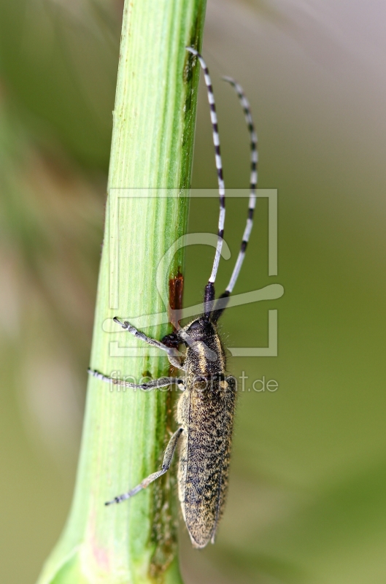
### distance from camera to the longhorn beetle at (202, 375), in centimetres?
5.0 cm.

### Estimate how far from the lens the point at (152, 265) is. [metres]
0.035 m.

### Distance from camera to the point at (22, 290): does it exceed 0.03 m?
Yes.

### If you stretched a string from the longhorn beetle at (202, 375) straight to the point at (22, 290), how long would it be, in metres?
0.013 m.

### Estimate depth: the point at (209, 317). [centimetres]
5.0 cm.

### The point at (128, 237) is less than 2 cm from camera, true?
No.

